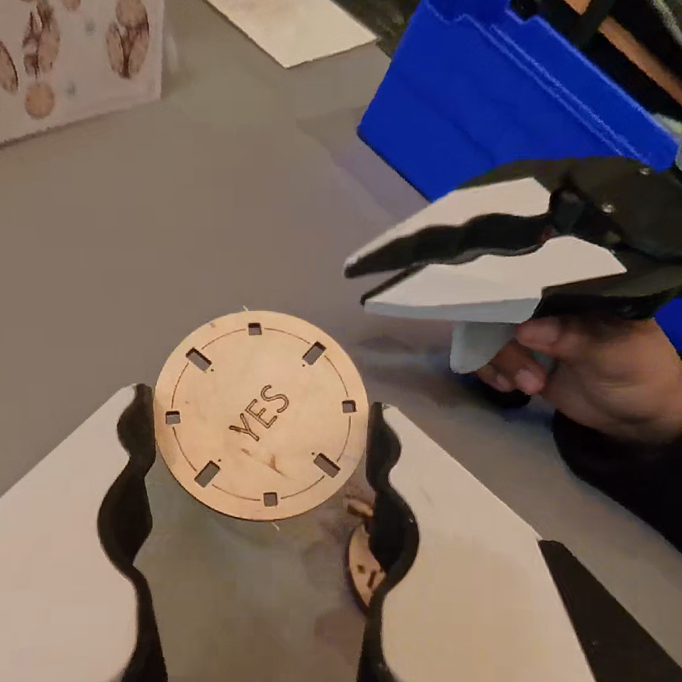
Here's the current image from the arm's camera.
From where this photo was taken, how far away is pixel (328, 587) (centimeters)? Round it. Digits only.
22
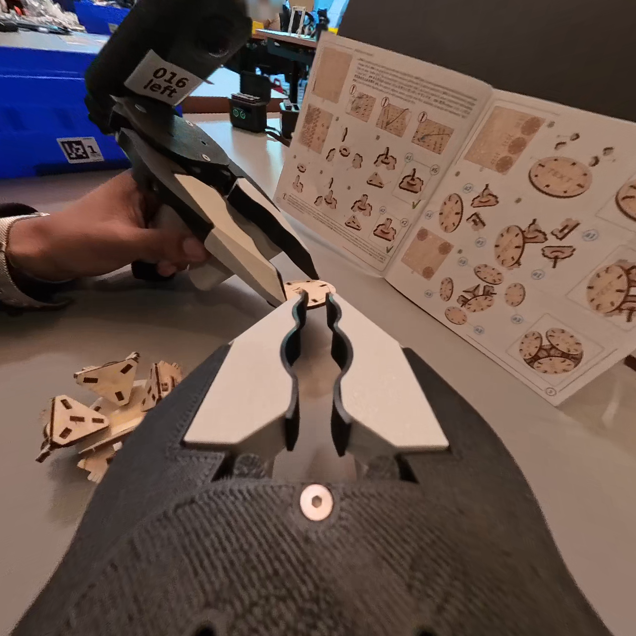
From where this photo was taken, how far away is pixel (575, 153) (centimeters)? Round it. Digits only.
18
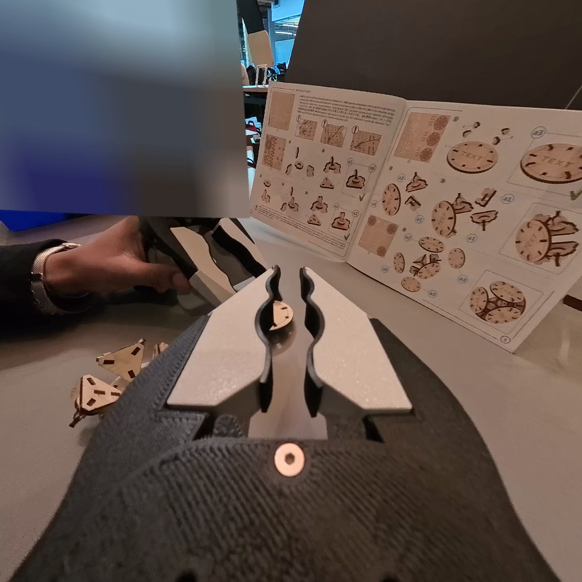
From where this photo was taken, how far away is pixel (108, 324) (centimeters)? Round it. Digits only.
24
